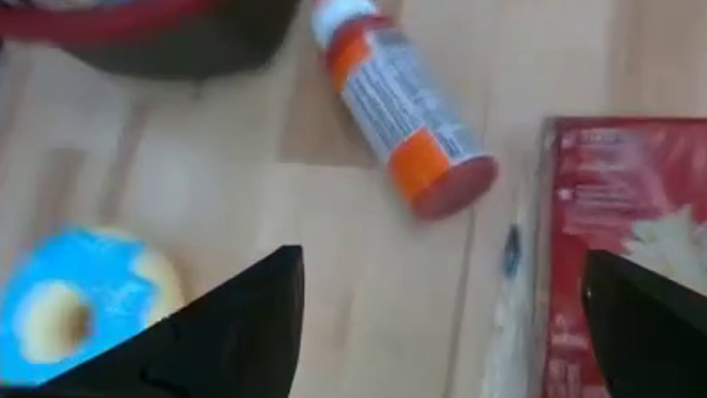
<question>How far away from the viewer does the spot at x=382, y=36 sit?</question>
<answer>approx. 21.8 centimetres</answer>
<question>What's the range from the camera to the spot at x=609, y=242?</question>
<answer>approx. 18.7 centimetres</answer>
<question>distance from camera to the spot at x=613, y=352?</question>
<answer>approx. 9.2 centimetres</answer>
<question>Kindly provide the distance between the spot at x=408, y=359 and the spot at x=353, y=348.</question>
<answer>approx. 2.2 centimetres</answer>
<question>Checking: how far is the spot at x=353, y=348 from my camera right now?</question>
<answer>approx. 22.2 centimetres</answer>
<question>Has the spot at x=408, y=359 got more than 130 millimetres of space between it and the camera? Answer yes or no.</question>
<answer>yes</answer>
